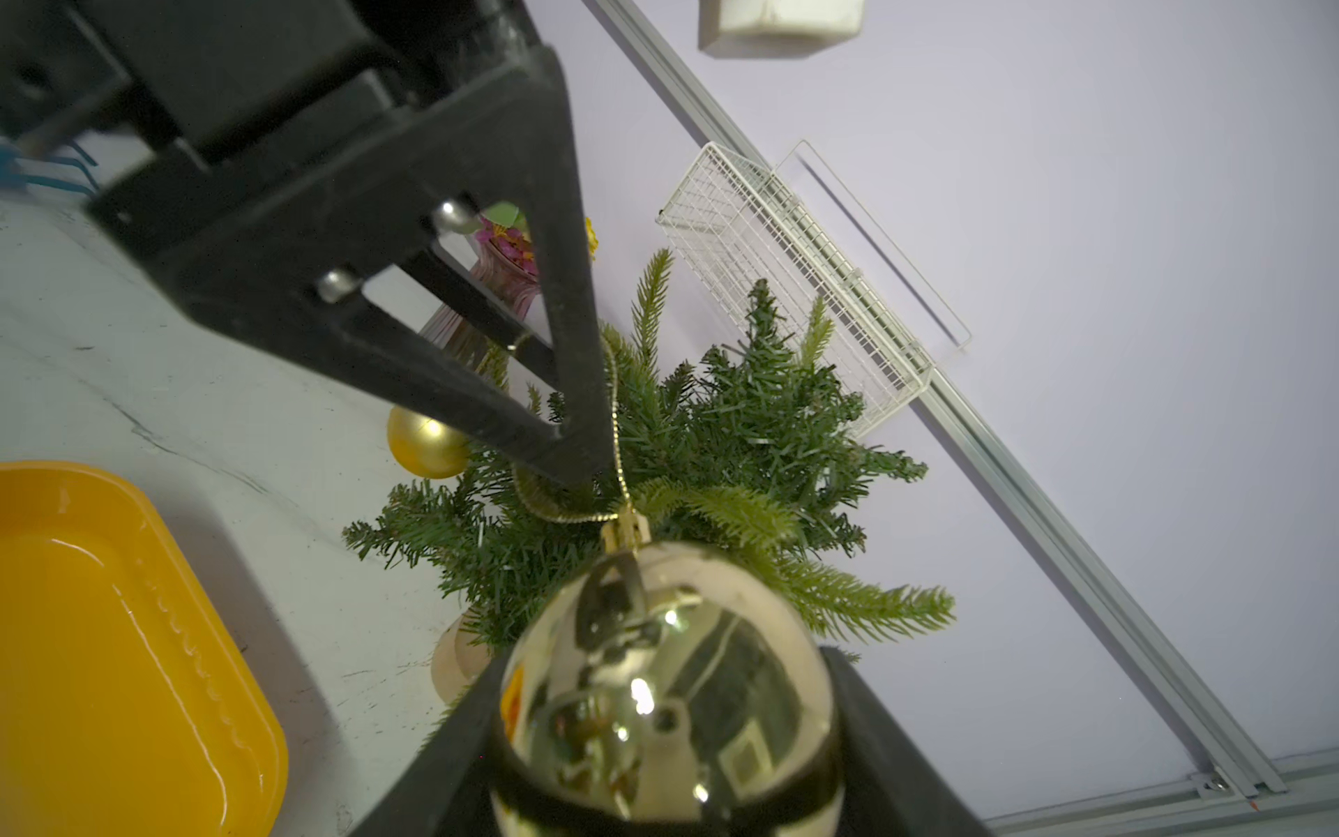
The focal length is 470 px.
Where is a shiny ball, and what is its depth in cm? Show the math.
Pixel: (630, 658)
Opposite edges: (503, 689), (832, 689)
Size in pixels = 832 - 503 = 329 px
True size ≈ 5.0 cm
Distance = focal length × true size / size in pixels = 470 × 5.0 / 329 = 7.1 cm
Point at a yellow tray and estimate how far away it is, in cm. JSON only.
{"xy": [141, 736], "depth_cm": 27.2}
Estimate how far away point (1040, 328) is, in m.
0.436
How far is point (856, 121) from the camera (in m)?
0.482
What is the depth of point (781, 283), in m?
0.546
